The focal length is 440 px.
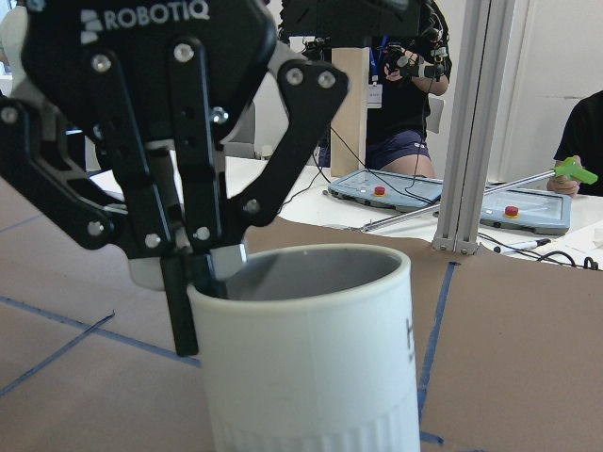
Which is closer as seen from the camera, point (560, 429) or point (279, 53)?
point (279, 53)

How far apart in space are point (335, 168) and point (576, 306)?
3.039ft

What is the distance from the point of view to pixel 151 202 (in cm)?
16.5

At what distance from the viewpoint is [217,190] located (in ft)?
0.536

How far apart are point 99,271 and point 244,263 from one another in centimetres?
59.5

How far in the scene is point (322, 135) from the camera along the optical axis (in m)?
0.162

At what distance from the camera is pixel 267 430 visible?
0.480 feet

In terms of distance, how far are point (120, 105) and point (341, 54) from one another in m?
1.234

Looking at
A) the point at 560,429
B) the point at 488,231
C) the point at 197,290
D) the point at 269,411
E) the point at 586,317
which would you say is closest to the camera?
the point at 269,411

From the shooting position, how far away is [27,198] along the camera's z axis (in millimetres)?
162

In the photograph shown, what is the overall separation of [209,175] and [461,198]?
0.582 metres

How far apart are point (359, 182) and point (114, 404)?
975 millimetres

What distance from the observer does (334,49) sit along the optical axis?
4.225 ft

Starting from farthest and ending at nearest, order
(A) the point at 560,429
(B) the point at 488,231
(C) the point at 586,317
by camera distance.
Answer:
(B) the point at 488,231 → (C) the point at 586,317 → (A) the point at 560,429

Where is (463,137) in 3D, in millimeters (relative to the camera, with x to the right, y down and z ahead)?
(234, -126, 635)

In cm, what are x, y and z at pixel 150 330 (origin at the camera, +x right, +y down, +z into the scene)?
(-19.2, 13.3, 54.8)

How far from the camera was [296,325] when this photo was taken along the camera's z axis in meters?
0.137

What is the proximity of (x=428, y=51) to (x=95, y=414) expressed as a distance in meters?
1.292

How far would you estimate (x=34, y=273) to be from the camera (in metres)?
0.683

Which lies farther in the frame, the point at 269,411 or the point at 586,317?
the point at 586,317

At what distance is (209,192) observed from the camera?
0.532ft

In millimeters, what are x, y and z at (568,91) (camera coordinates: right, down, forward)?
(1336, -667, 2182)

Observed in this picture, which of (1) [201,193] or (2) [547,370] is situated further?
(2) [547,370]
